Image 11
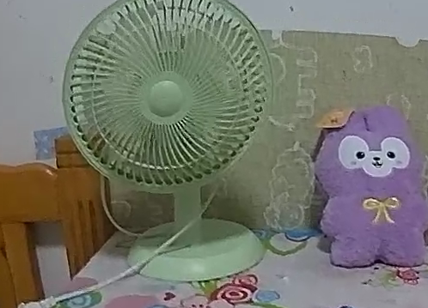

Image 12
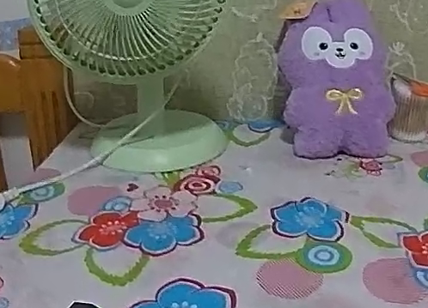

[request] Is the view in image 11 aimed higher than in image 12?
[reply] Yes
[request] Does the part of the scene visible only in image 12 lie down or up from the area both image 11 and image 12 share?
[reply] Down
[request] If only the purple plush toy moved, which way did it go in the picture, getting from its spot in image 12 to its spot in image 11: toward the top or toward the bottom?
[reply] Toward the bottom
